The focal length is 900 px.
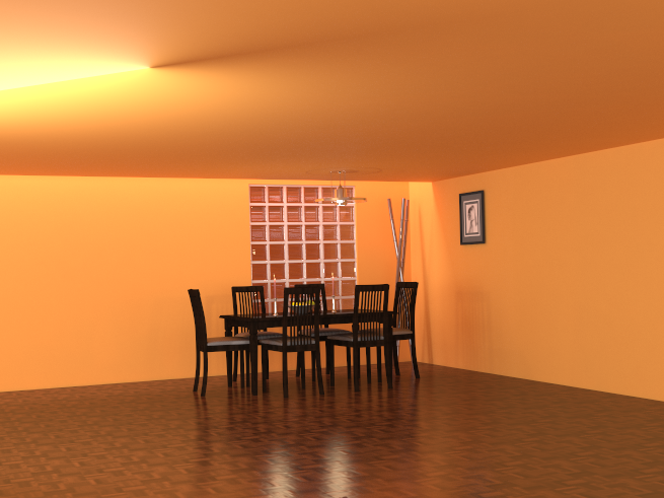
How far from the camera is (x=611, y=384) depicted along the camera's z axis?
20.9 ft

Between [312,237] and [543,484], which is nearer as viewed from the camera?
[543,484]

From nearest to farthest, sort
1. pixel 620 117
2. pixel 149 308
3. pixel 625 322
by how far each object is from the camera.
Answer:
1. pixel 620 117
2. pixel 625 322
3. pixel 149 308

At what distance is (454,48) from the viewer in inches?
130

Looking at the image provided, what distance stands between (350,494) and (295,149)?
282 cm

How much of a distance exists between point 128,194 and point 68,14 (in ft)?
16.6

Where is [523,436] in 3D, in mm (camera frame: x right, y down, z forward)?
(1025, 1004, 4818)

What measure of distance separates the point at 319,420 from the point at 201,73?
8.59 ft

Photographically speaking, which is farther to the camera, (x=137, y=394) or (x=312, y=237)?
(x=312, y=237)

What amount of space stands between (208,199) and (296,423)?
3.13m

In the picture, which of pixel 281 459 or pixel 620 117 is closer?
pixel 281 459

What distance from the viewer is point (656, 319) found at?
5.99 meters

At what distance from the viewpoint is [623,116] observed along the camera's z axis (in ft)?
16.3

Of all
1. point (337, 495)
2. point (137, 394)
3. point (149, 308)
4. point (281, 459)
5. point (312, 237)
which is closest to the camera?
point (337, 495)

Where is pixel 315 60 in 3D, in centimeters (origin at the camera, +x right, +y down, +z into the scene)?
(-6, -71, 342)

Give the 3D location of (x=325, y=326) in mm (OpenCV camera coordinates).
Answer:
(-54, 674, 7846)

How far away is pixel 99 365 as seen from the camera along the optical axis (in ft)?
24.7

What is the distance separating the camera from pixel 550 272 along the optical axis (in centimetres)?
695

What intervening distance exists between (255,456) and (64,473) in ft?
3.02

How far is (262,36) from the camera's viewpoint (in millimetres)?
3043

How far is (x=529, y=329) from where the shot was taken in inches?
283

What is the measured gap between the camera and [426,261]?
8.59 m

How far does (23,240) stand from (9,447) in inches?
112
